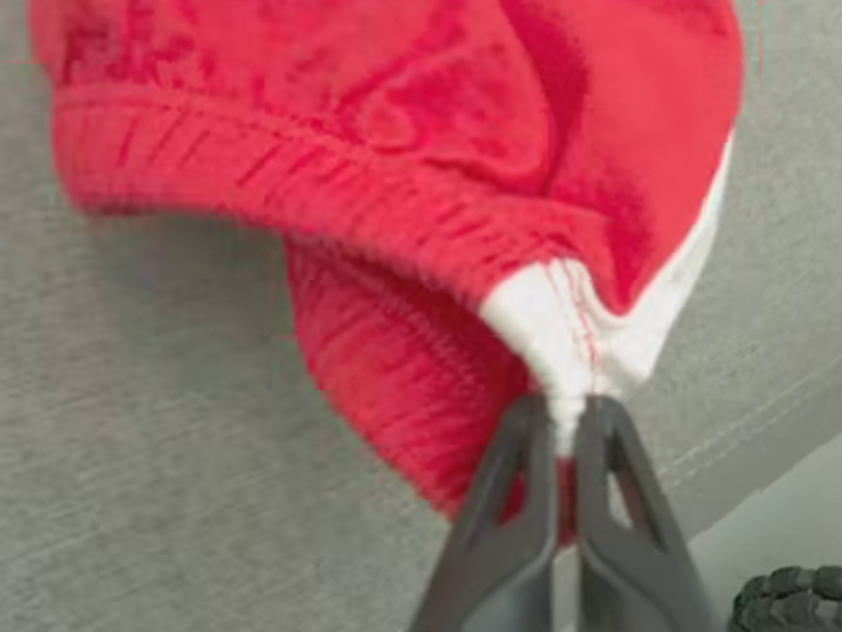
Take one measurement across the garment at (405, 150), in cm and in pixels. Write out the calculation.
Real size ≈ 9.8 cm
Edge pixels: (55, 150), (729, 150)
Size in the image = 729 - 55 = 674 px
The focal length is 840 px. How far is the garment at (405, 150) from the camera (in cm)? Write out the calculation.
Depth = focal length · real size / size in the image = 840 · 9.8 / 674 = 12.2 cm
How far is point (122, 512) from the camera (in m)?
0.15
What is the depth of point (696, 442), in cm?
22.9
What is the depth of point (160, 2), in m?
0.11
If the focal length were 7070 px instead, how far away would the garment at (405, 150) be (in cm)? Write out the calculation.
Depth = focal length · real size / size in the image = 7070 · 9.8 / 674 = 102.8 cm
